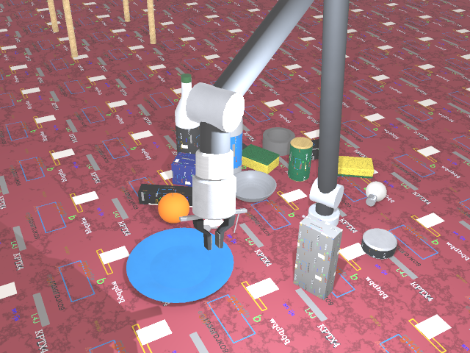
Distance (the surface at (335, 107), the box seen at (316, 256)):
0.33 m
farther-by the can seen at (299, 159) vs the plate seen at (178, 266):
0.26 m
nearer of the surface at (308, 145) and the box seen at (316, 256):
The box seen at (316, 256)
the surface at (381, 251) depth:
1.28 m
